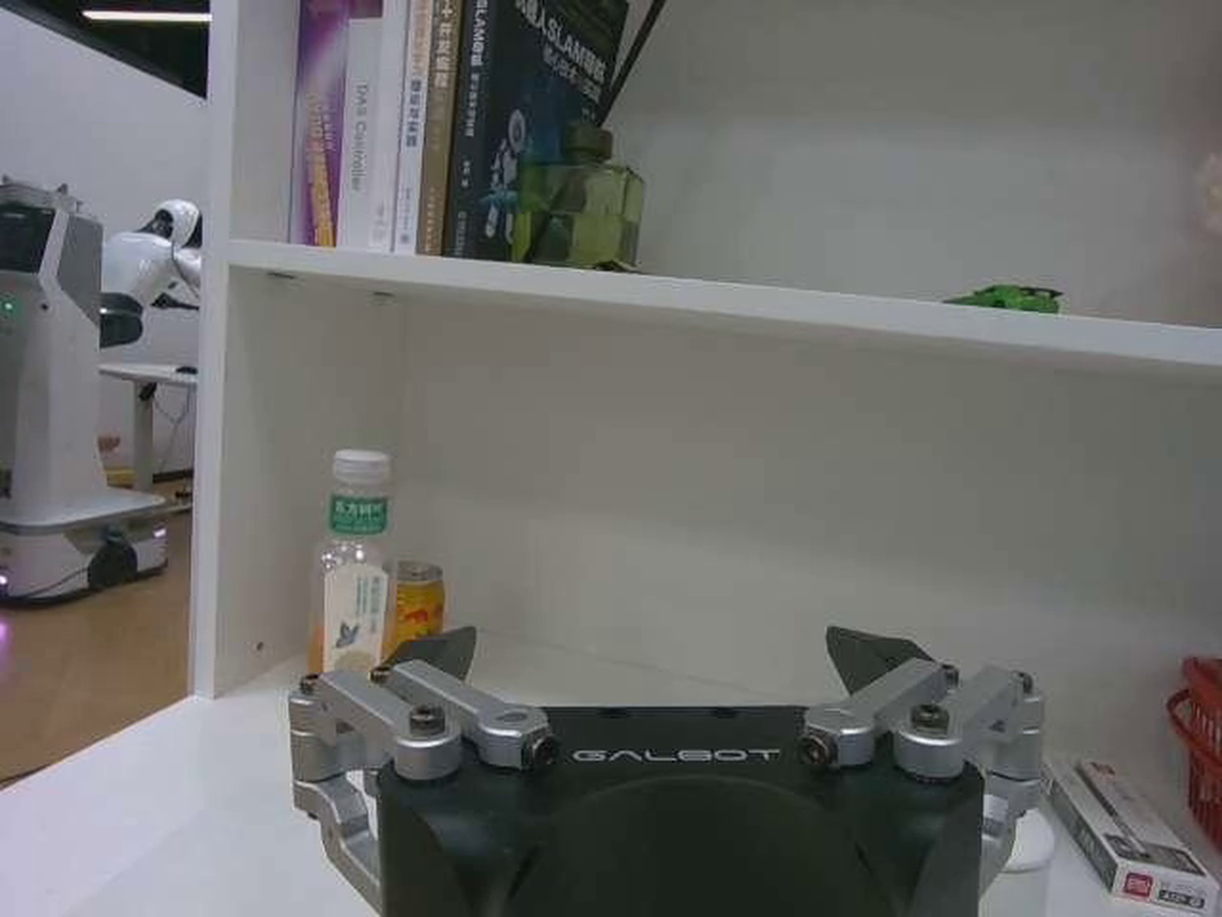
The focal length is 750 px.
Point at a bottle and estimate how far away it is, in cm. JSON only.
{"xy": [350, 591], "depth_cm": 53.6}
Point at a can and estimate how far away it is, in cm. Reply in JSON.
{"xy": [417, 583], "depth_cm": 63.0}
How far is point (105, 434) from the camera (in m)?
3.621
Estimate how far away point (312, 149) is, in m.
0.561
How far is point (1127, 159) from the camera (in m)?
0.574
